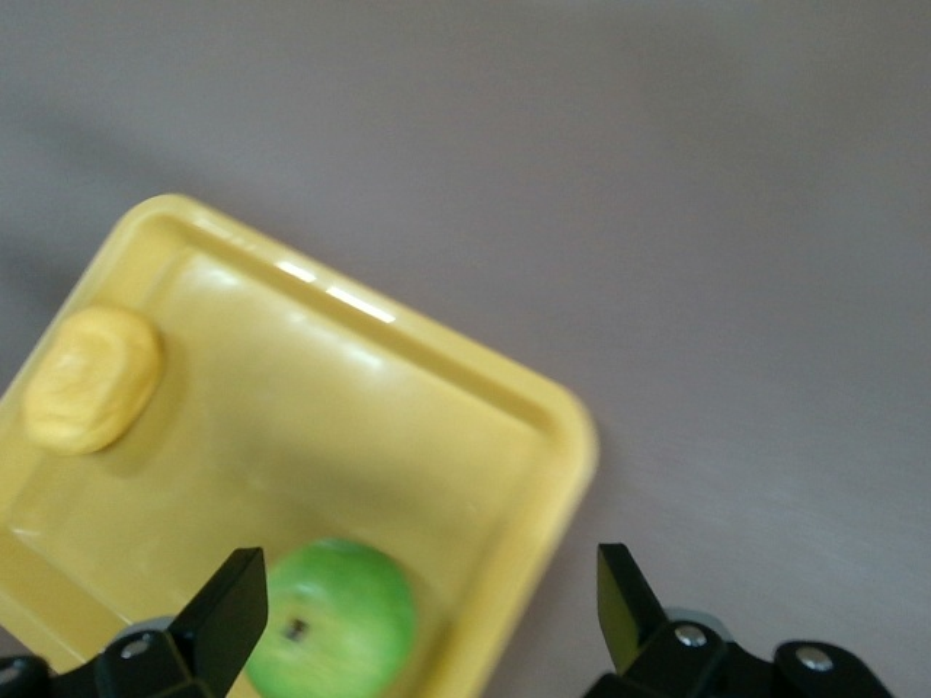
Operator: What horizontal-and-vertical displacement aligns the gripper with the green apple near <338, 639> (inches)?
Robot: Left 1.7 inches, down 2.8 inches.
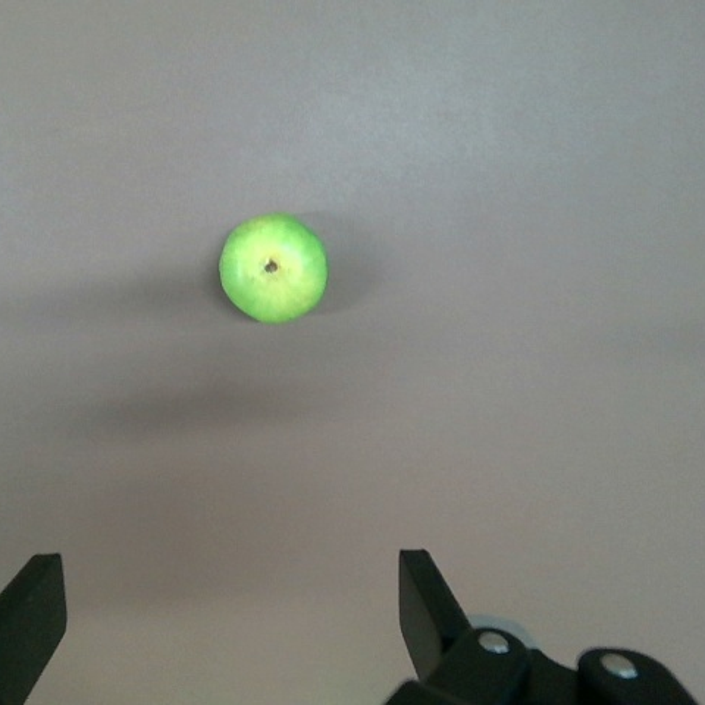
Operator: What horizontal-and-vertical displacement aligns the gripper with the green apple near <273, 260> (inches)?
Robot: Right 0.6 inches, up 3.8 inches.
